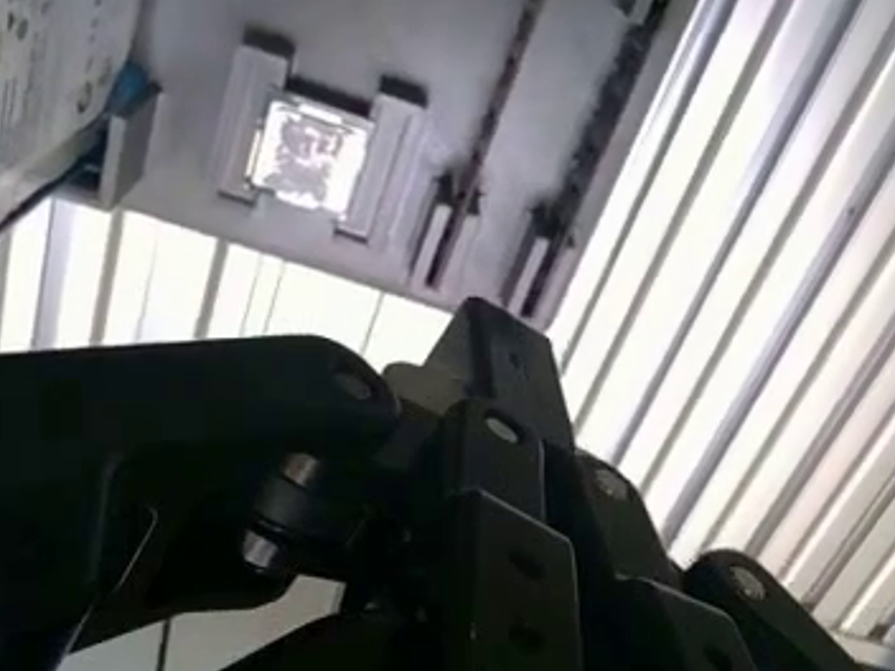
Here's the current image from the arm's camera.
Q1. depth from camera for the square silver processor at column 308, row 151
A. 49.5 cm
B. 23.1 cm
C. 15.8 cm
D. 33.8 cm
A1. D

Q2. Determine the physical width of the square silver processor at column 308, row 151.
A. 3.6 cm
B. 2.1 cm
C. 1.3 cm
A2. A

